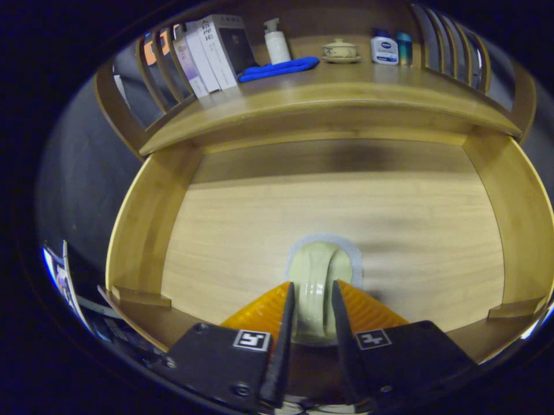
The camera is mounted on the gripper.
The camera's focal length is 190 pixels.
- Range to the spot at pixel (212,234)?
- 0.236m.
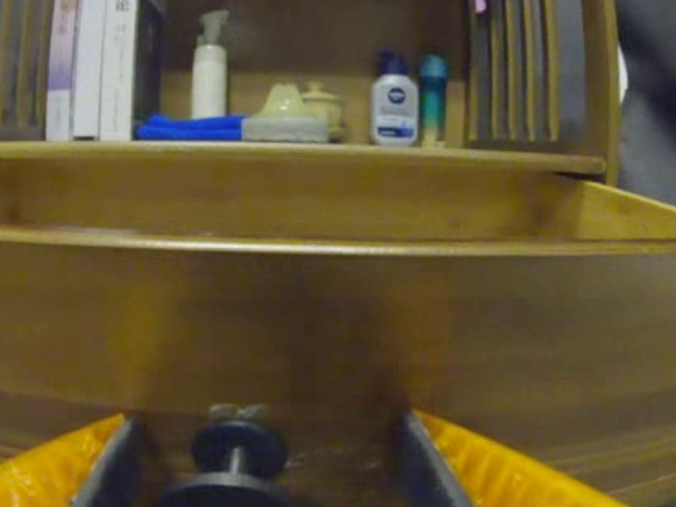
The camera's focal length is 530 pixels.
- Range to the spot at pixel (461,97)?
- 0.713m.
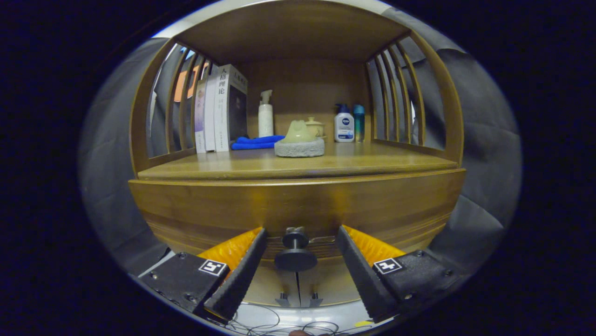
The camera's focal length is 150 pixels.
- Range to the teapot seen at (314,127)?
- 0.401m.
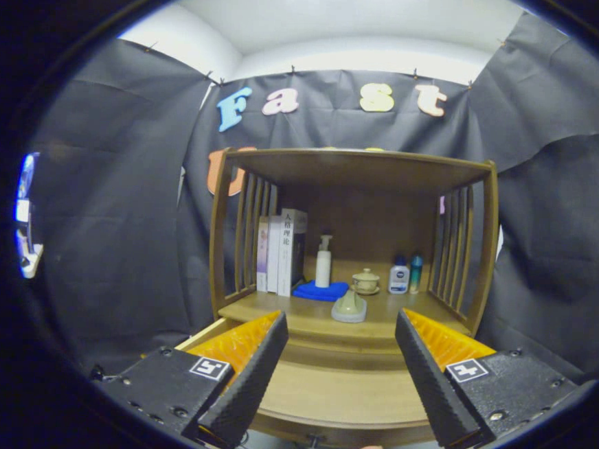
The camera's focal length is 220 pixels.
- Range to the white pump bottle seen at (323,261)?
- 0.677m.
